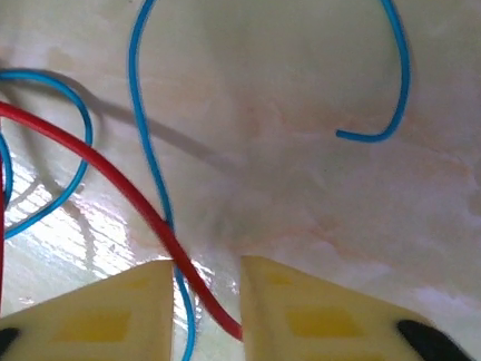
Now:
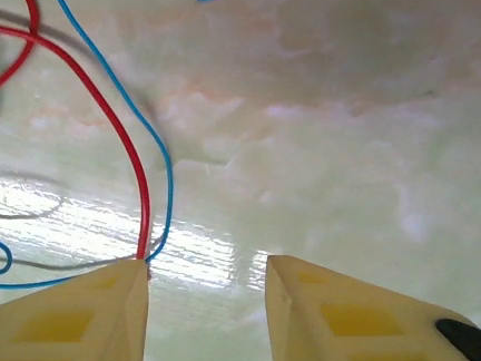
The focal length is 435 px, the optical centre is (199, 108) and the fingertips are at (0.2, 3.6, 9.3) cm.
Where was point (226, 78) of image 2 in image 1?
[373, 232]
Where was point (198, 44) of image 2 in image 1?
[348, 173]
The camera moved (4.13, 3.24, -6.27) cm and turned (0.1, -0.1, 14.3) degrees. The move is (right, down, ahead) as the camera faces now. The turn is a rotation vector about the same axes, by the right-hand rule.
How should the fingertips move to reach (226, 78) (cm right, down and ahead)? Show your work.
In image 1: (373, 232)
Lens distortion: small
With the camera's turn undone = (373, 232) rotated by (-0.1, 0.1, -14.3) degrees = (399, 186)
Parallax in x = 399 - 226 = 173 px
Pixels from centre = 399 - 199 = 200 px
Depth = (focal length * move right - pixels from centre * move ahead) / parallax = (435 * 4.13 - 200 * (-6.27)) / 173 = (1796.55 - (-1254)) / 173 = 3050.55 / 173 = 17.6 cm
Right of the camera = (x - centre x) * depth / focal length = (226 - 199) * 17.6 / 435 = 1.1 cm
Down from the camera = (y - centre y) * depth / focal length = (78 - 108) * 17.6 / 435 = -1.2 cm
From the fingertips = (right, down, depth) - fingertips = (1.1, -1.2, 17.6) - (0.2, 3.6, 9.3) = (0.9, -4.8, 8.3) cm
Is that point where the fingertips would close? no
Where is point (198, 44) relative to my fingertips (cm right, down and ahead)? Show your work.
In image 1: (348, 173)
Lens distortion: small
With the camera's turn undone = (348, 173) rotated by (-0.1, 0.1, -14.3) degrees = (360, 135)
Parallax in x = 360 - 198 = 162 px
Pixels from centre = 360 - 199 = 161 px
Depth = (focal length * move right - pixels from centre * move ahead) / parallax = (435 * 4.13 - 161 * (-6.27)) / 162 = (1796.55 - (-1009.47)) / 162 = 2806.02 / 162 = 17.3 cm
Right of the camera = (x - centre x) * depth / focal length = (198 - 199) * 17.3 / 435 = 0.0 cm
Down from the camera = (y - centre y) * depth / focal length = (44 - 108) * 17.3 / 435 = -2.5 cm
From the fingertips = (right, down, depth) - fingertips = (0.0, -2.5, 17.3) - (0.2, 3.6, 9.3) = (-0.2, -6.1, 8.0) cm
Is that point where the fingertips would close? no
